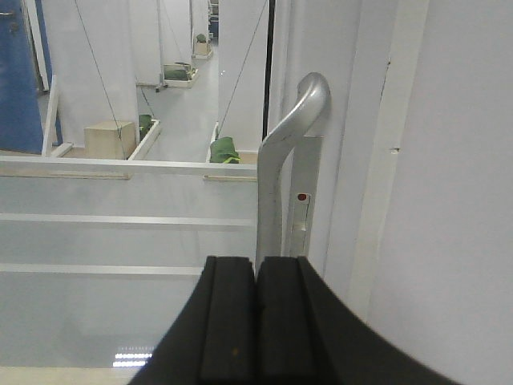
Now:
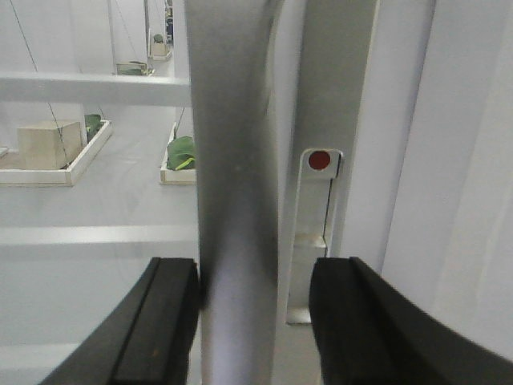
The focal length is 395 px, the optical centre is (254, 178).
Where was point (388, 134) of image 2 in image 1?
[326, 188]
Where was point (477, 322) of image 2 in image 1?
[375, 270]
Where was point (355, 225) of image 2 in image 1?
[314, 223]
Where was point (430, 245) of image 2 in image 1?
[347, 232]
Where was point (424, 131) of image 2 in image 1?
[340, 188]
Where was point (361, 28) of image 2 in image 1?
[314, 151]
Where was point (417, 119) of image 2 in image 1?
[337, 183]
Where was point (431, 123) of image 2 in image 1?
[343, 185]
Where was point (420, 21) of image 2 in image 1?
[335, 149]
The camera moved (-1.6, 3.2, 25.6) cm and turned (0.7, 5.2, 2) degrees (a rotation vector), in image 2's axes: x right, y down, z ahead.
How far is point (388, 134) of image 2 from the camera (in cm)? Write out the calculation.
Match in image 1: (326, 188)
Lens distortion: small
Without the rotation = (326, 188) rotated by (-0.7, -5.2, -2) degrees = (290, 191)
Parallax in x = 290 - 388 = -98 px
Pixels from centre = 290 - 254 = 36 px
Depth = (focal length × move right - pixels from centre × move ahead) / parallax = (395 × (-1.6) - 36 × 25.6) / (-98) = (-632 - 921.6) / (-98) = -1553.6 / (-98) = 15.9 cm
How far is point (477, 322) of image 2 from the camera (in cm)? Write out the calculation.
Match in image 1: (375, 270)
Lens distortion: small
Without the rotation = (375, 270) rotated by (-0.7, -5.2, -2) degrees = (340, 269)
Parallax in x = 340 - 477 = -137 px
Pixels from centre = 340 - 254 = 86 px
Depth = (focal length × move right - pixels from centre × move ahead) / parallax = (395 × (-1.6) - 86 × 25.6) / (-137) = (-632 - 2201.6) / (-137) = -2833.6 / (-137) = 20.7 cm
